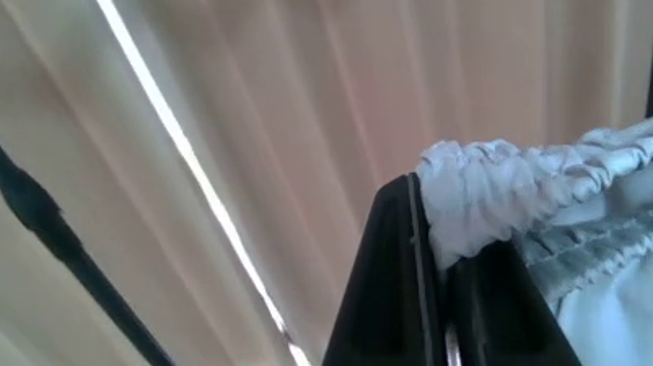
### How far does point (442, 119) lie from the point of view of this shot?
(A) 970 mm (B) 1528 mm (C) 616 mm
(A)

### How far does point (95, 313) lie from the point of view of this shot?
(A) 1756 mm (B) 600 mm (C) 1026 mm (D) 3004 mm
(C)

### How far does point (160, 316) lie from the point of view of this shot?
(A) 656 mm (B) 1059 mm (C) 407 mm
(B)

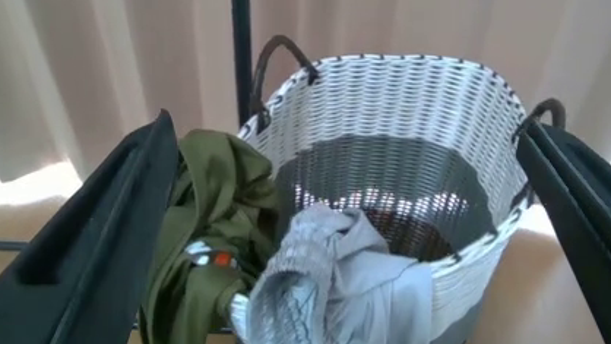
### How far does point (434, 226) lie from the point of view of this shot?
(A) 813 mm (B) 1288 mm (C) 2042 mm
(A)

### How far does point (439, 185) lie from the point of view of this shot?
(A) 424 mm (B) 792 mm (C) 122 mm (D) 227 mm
(B)

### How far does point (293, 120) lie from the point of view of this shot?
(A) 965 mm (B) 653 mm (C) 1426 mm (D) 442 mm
(B)

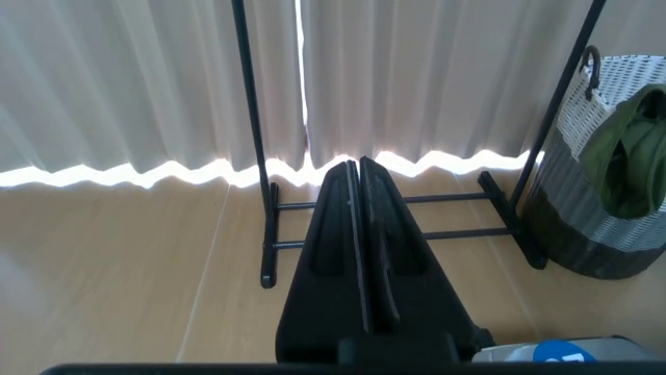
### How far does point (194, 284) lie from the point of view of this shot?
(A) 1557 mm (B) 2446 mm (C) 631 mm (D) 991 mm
(D)

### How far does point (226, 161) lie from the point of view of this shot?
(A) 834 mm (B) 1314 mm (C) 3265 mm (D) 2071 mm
(B)

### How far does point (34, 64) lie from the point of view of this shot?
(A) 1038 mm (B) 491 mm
(A)

